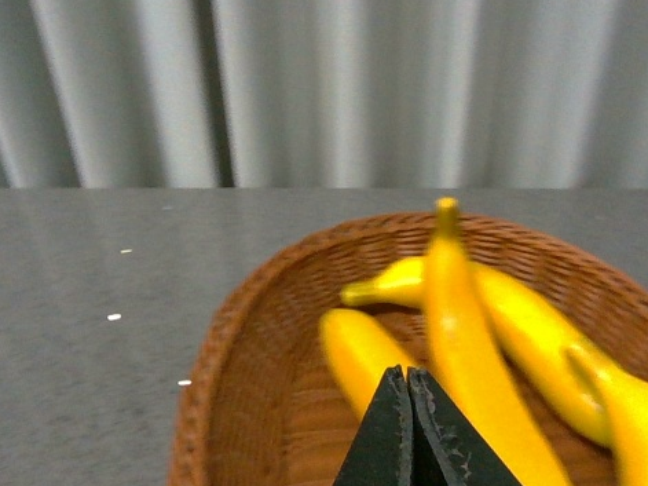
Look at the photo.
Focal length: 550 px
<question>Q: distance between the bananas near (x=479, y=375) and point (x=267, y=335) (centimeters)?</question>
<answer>Approx. 12.9 cm.</answer>
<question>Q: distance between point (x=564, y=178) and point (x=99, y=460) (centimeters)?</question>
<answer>Approx. 54.5 cm.</answer>
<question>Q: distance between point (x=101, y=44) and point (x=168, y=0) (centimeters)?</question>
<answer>Approx. 9.8 cm.</answer>
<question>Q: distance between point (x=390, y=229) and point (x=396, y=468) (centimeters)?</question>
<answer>Approx. 33.2 cm.</answer>
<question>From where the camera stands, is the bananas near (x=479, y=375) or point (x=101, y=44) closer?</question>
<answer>The bananas near (x=479, y=375).</answer>
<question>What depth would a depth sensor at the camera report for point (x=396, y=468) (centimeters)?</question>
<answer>Approx. 7.2 cm.</answer>
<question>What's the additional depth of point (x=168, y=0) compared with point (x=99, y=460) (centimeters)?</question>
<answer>Approx. 23.7 cm.</answer>
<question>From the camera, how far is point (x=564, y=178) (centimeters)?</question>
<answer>Approx. 61.8 cm.</answer>
